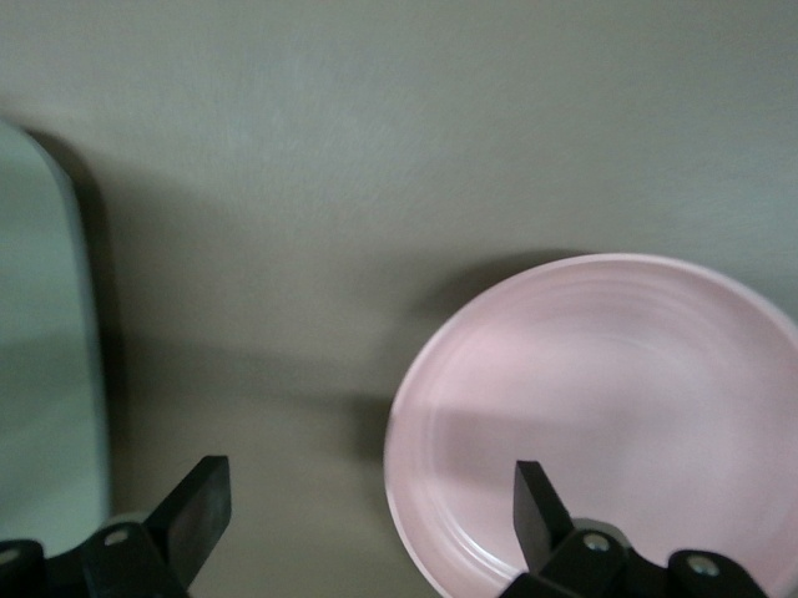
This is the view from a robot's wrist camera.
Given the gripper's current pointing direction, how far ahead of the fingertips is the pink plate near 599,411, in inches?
2.9
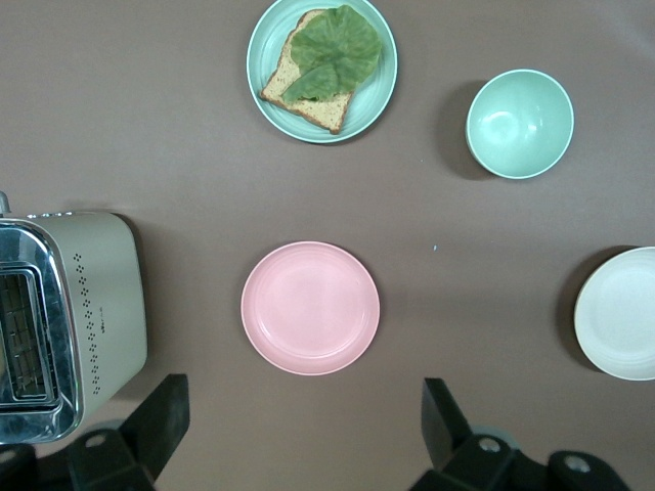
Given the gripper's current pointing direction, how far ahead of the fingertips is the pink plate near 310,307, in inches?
16.5
